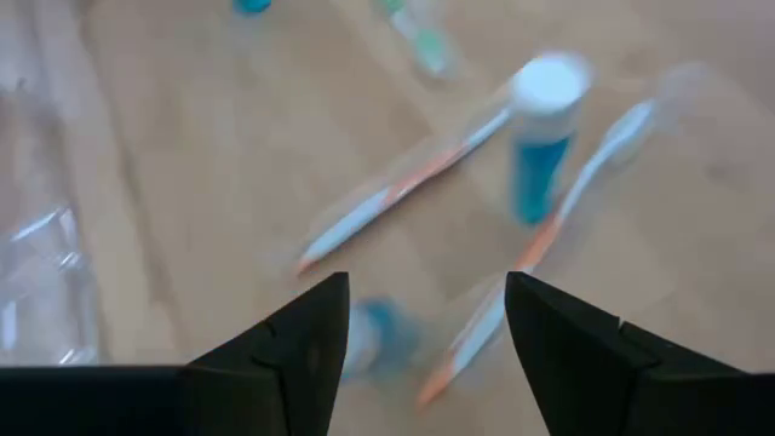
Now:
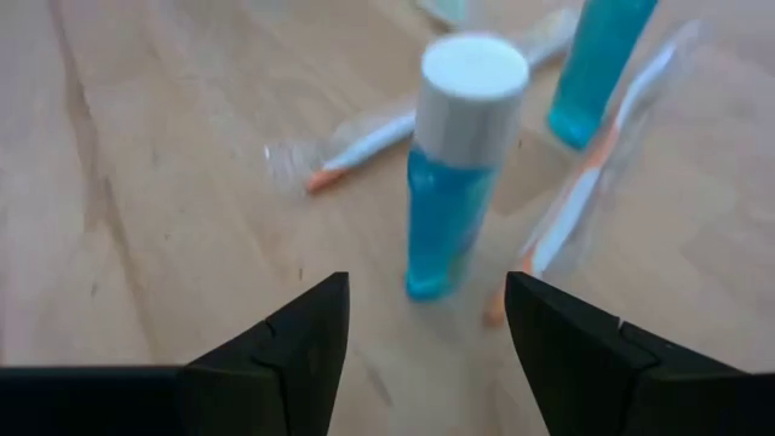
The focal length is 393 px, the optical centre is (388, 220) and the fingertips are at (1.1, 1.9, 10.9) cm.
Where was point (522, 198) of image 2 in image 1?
[466, 283]
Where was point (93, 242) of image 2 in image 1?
[154, 312]
